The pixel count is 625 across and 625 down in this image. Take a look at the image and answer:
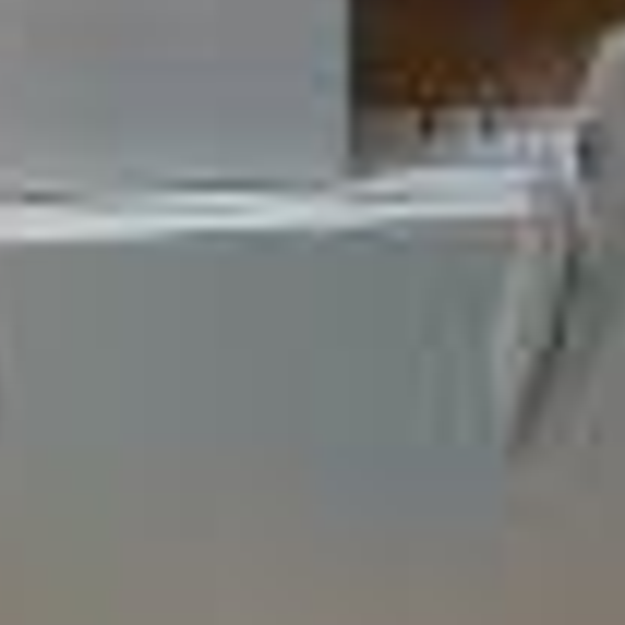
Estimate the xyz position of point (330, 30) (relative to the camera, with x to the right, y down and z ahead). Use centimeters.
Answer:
(0.5, -7.6, 34.8)

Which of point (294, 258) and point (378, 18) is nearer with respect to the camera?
point (294, 258)

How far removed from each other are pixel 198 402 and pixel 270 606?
0.275ft

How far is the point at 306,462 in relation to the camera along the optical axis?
385mm

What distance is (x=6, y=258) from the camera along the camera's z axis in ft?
1.13

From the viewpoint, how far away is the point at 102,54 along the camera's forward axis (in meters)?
0.34

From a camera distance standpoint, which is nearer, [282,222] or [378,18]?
[282,222]

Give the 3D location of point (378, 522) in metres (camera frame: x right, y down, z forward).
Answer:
(0.021, 0.067, 0.399)

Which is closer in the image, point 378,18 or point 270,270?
point 270,270

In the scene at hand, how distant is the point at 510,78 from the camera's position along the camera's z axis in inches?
15.94

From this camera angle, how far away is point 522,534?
0.41 meters

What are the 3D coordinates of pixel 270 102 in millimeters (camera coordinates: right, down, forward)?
(-12, -59, 355)

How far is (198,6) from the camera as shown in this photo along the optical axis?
0.34 metres

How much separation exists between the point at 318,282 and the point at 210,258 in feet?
0.10

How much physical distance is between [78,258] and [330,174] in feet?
0.25

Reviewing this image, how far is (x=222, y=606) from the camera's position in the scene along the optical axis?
40.9 centimetres

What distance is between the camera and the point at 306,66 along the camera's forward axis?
0.35 m

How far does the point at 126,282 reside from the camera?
35.2cm

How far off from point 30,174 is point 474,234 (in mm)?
126

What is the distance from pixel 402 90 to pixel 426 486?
0.12 m

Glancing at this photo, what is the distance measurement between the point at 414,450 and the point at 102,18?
157 mm
